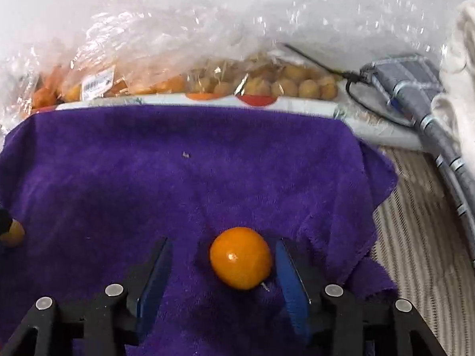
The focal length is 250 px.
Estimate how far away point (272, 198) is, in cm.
15.9
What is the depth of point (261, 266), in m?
0.11
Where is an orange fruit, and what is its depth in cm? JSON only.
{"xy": [239, 253], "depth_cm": 11.3}
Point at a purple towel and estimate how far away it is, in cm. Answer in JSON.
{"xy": [95, 183], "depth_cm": 18.4}
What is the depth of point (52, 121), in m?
0.21
